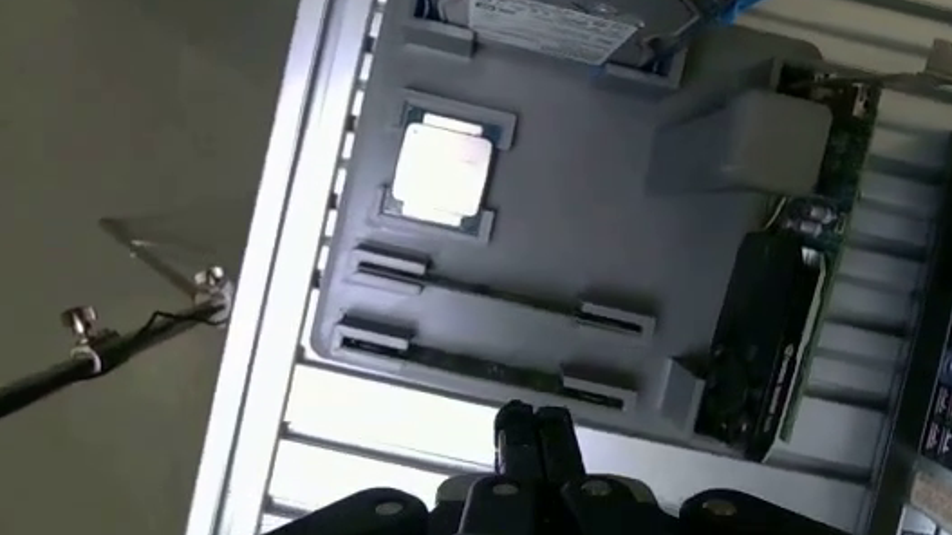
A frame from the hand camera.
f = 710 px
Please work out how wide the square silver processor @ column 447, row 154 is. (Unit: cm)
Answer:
About 4.3 centimeters.
